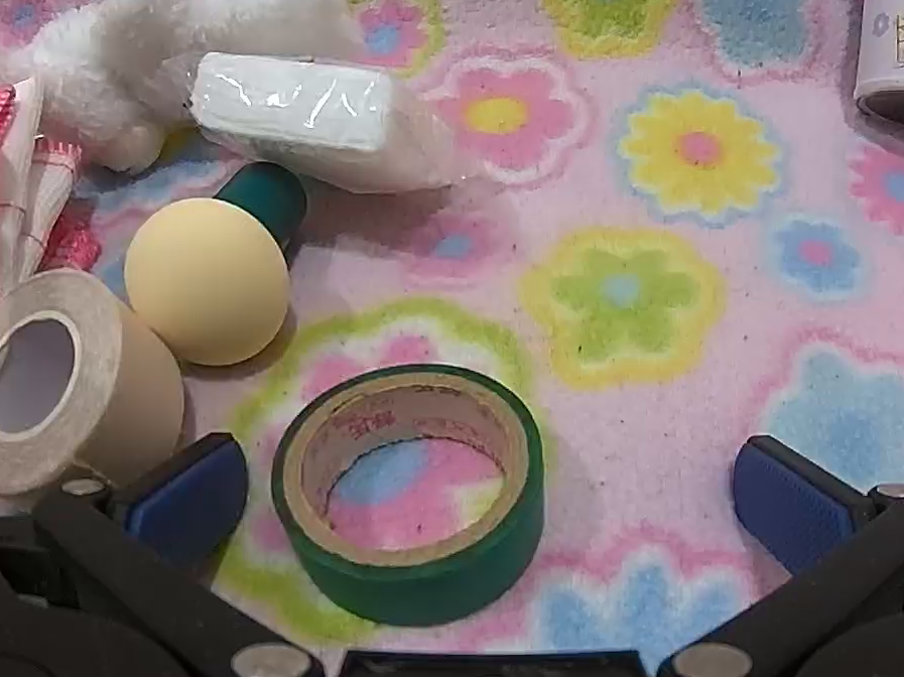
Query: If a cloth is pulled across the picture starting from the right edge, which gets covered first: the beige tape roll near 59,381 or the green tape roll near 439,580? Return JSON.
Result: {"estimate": "the green tape roll"}
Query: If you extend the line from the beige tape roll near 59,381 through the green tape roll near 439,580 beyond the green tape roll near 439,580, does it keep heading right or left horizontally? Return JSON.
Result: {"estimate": "right"}
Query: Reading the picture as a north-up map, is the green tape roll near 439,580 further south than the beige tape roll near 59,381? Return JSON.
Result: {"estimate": "yes"}
